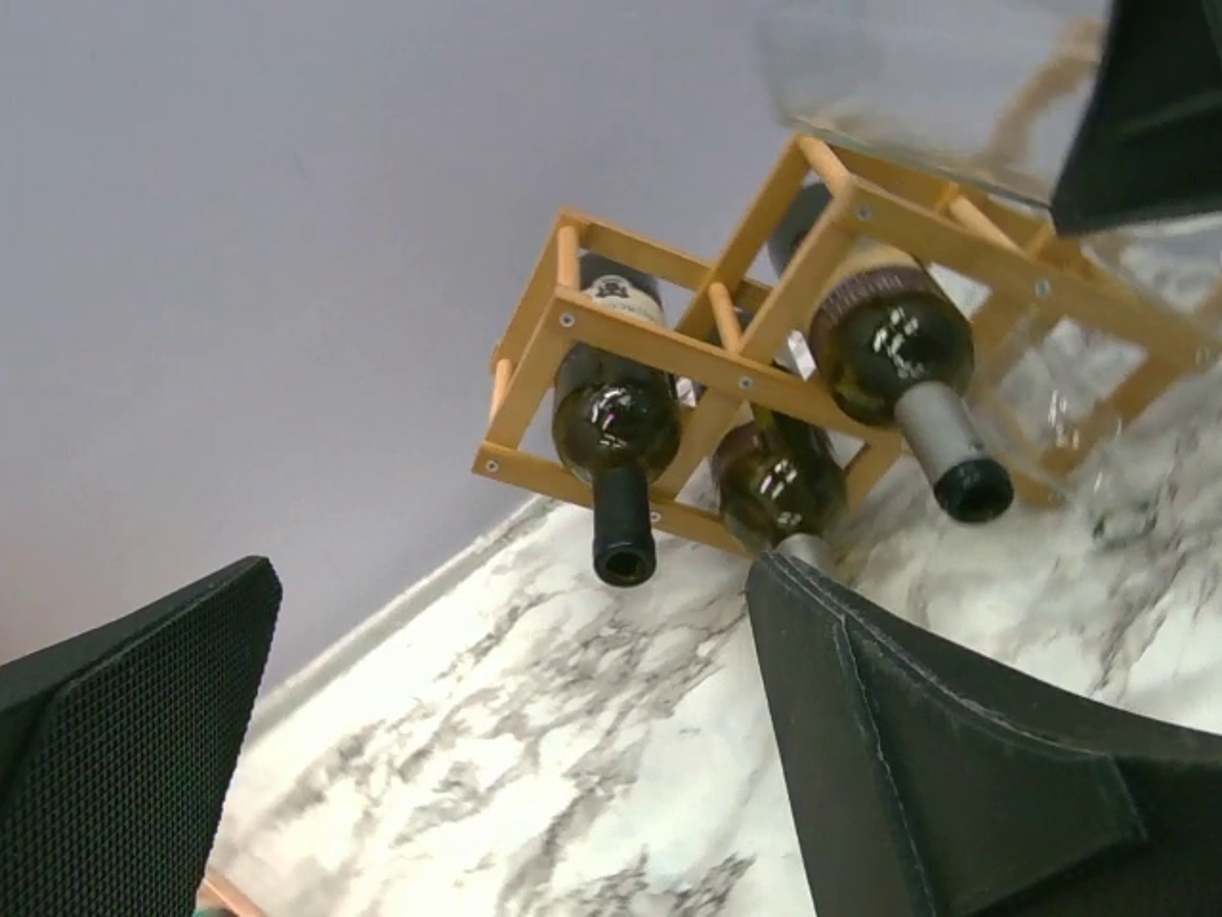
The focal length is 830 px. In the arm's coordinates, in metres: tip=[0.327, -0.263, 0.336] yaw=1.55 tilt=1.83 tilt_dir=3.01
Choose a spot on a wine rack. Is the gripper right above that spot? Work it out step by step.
Wine rack: at (900, 209)
Spot straight below the gripper: below the image
Gap right in the image ≈ 0.156 m
Gap up in the image ≈ 0.271 m
Image right, in the arm's axes = (cos(yaw), sin(yaw)) = (cos(1.55), sin(1.55)) = (0.021, 1.000)
Image up, in the arm's axes = (-sin(yaw), cos(yaw)) = (-1.000, 0.021)
Move = gap right × image right + gap up × image up = 0.156 × (0.021, 1.000) + 0.271 × (-1.000, 0.021) = (-0.268, 0.162) m
New position = tip + move = (0.327, -0.263) + (-0.268, 0.162) = (0.059, -0.101) m
Length of the move = √((-0.268)² + 0.162²) = 0.313 m
Lined up (within 0.02 m)? 0.313 ≥ 0.02, so no
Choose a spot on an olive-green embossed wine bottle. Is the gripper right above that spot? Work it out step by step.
Olive-green embossed wine bottle: at (890, 333)
Spot straight below the gripper: below the image
Gap right in the image ≈ 0.138 m
Gap up in the image ≈ 0.252 m
Image right, in the arm's axes = (cos(yaw), sin(yaw)) = (cos(1.55), sin(1.55)) = (0.021, 1.000)
Image up, in the arm's axes = (-sin(yaw), cos(yaw)) = (-1.000, 0.021)
Move = gap right × image right + gap up × image up = 0.138 × (0.021, 1.000) + 0.252 × (-1.000, 0.021) = (-0.249, 0.143) m
New position = tip + move = (0.327, -0.263) + (-0.249, 0.143) = (0.078, -0.120) m
Length of the move = √((-0.249)² + 0.143²) = 0.287 m
Lined up (within 0.02 m)? 0.287 ≥ 0.02, so no
